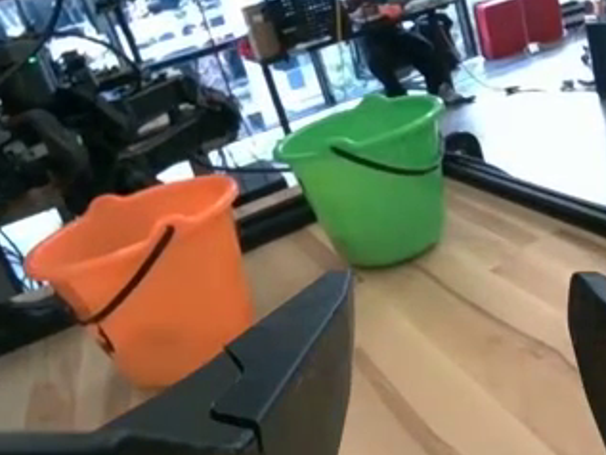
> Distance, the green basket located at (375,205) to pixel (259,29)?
4.01 metres.
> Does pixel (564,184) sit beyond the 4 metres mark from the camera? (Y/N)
N.
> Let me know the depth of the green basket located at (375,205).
0.55 metres.
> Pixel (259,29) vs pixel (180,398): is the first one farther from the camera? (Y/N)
Y.
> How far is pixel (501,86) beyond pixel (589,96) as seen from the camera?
0.79 metres.
